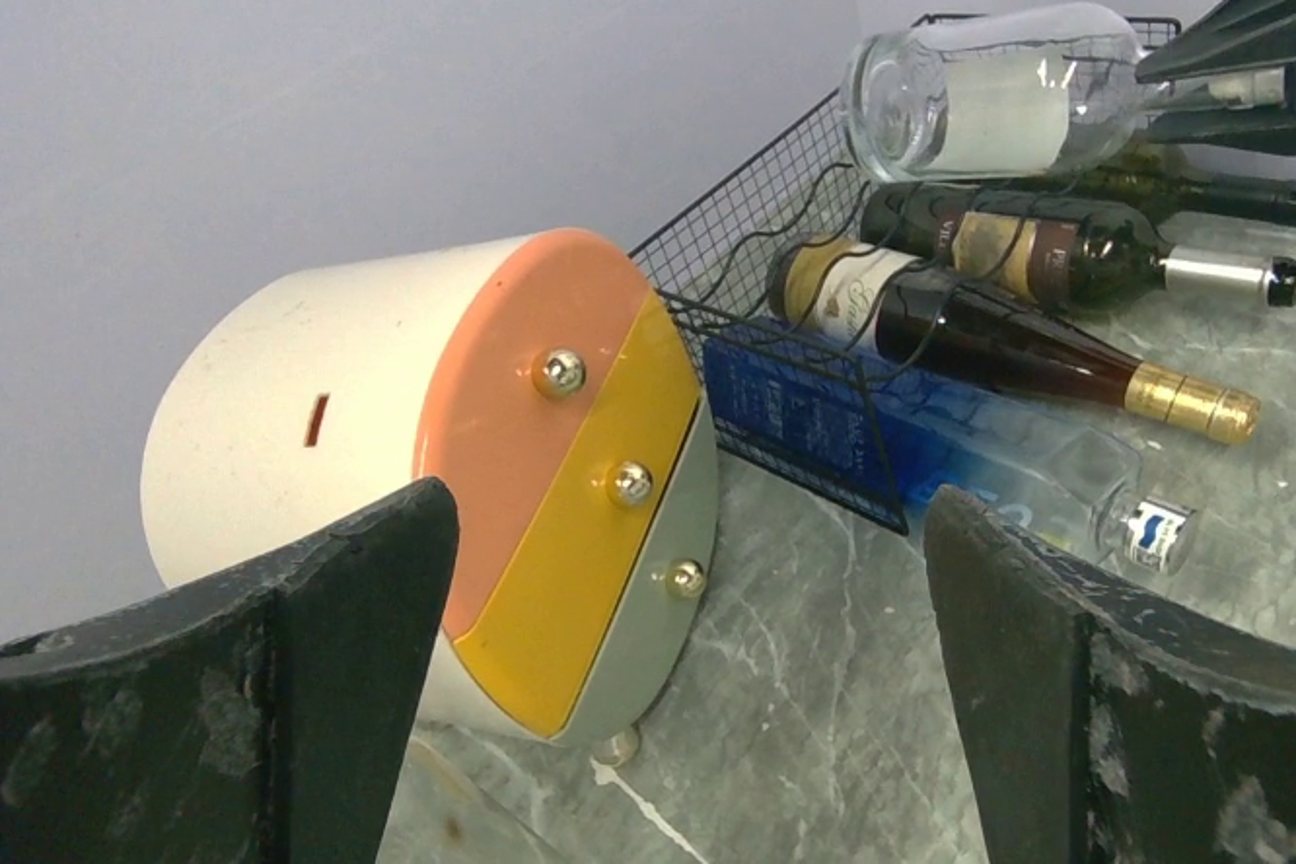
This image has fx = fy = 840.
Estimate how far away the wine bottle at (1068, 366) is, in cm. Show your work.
Physical span ≈ 31.5 cm
Opposite edges: (775, 264), (1251, 430)
Span in pixels = √((1251 − 775)² + (430 − 264)²) = 504 px
Depth = focal length × physical span / span in pixels = 840 × 31.5 / 504 = 52.5 cm
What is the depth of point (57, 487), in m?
0.49
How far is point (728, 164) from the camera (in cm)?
77.4
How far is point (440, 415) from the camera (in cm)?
31.0
